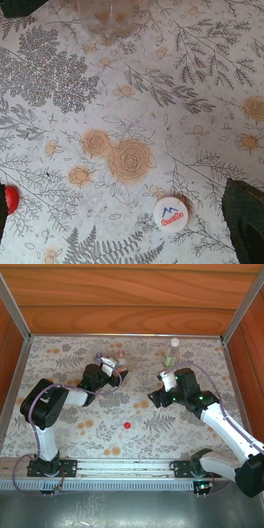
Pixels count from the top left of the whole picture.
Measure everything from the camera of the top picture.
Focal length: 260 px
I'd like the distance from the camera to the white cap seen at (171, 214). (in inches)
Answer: About 9.2 inches from the camera.
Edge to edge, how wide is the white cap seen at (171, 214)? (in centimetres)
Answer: Looks like 3.1 centimetres.
